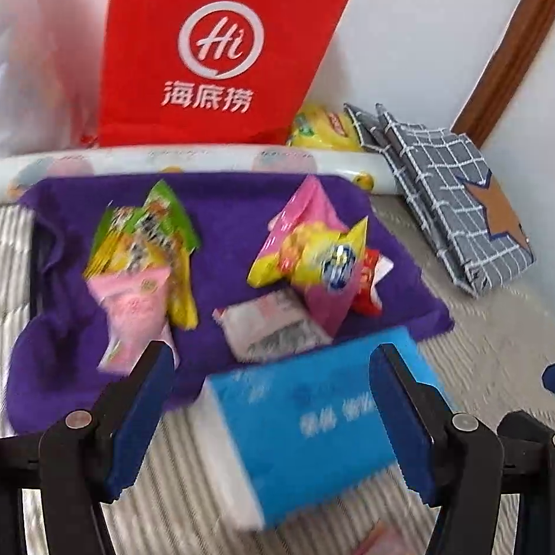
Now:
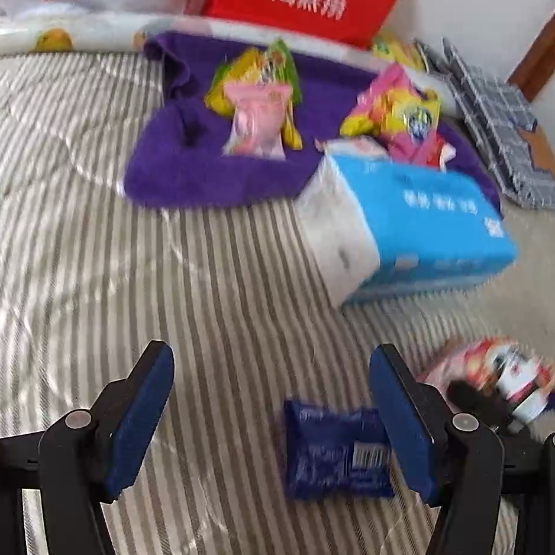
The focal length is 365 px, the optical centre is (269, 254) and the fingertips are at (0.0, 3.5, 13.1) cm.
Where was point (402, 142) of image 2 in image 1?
[318, 295]
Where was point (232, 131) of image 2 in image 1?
[109, 331]
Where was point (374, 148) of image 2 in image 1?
[284, 308]
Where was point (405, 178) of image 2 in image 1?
[303, 394]
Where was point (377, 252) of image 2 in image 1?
[262, 516]
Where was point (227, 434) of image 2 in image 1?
out of view
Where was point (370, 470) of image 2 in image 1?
out of view
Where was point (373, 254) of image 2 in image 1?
[259, 518]
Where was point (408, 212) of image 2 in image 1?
[304, 445]
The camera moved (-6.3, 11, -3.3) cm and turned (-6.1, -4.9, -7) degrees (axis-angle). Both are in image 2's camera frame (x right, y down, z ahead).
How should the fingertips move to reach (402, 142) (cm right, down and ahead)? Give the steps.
In image 1: (318, 295)
Lens distortion: too large to triangulate
Depth by eye ~ 30.5 cm
Right of the camera ~ 12.1 cm
Down from the camera ~ -10.2 cm
Offset = (right, down, depth) - fingertips = (12.1, -10.2, 30.5) - (0.0, 3.5, 13.1) = (12.1, -13.7, 17.4) cm
Between the fingers? no
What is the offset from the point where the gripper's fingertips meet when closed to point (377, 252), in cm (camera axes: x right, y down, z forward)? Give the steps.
In image 1: (262, 516)
Lens distortion: too large to triangulate
Depth by eye ~ 18.8 cm
Right of the camera = (x - centre x) * depth / focal length = (377 - 269) * 18.8 / 365 = 5.6 cm
Down from the camera = (y - centre y) * depth / focal length = (252 - 254) * 18.8 / 365 = -0.1 cm
Offset = (right, down, depth) - fingertips = (5.6, -0.1, 18.8) - (0.0, 3.5, 13.1) = (5.6, -3.6, 5.7) cm
Between the fingers? no
